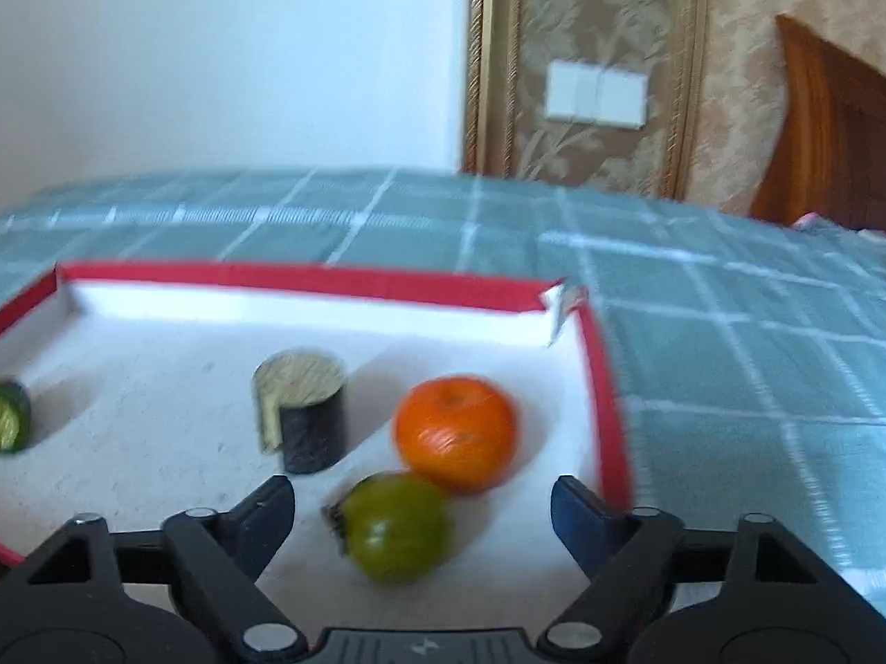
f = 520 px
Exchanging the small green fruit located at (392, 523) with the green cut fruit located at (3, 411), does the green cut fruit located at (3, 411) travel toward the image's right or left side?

right

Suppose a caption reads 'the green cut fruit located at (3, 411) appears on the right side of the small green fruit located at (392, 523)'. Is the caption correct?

no

